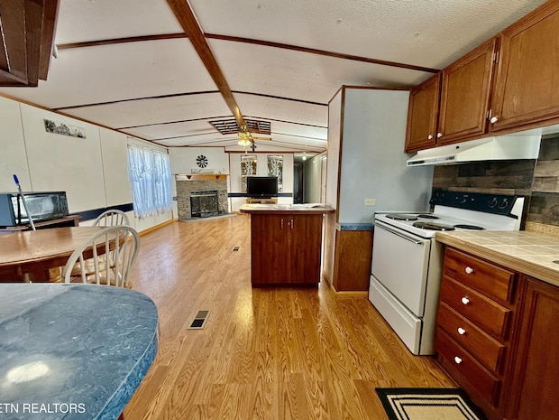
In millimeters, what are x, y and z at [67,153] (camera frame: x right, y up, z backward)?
(-3110, 832, -3520)

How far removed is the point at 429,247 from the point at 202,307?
2083mm

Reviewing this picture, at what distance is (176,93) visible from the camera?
3.03 metres

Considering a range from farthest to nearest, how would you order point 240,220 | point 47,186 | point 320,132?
point 240,220
point 320,132
point 47,186

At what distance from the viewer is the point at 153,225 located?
6047mm

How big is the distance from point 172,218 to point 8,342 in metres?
7.22

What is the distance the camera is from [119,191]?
4759 millimetres

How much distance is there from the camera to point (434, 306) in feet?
5.55

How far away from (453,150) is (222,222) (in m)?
5.91

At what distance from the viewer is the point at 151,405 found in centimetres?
137

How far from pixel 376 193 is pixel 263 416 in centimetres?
207

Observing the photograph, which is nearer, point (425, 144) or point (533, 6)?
point (533, 6)

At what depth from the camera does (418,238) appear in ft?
5.54

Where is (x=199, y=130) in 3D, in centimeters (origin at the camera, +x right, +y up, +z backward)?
(-175, 175, -525)

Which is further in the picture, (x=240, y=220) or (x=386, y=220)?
(x=240, y=220)

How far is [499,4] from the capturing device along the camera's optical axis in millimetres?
1308

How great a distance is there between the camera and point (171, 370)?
1.60 meters

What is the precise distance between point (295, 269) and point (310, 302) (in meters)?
0.40

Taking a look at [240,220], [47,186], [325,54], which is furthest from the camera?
[240,220]

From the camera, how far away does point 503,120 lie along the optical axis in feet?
4.69

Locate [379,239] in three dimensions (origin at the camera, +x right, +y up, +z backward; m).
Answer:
(0.98, -0.29, -2.30)

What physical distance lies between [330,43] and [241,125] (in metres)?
3.14
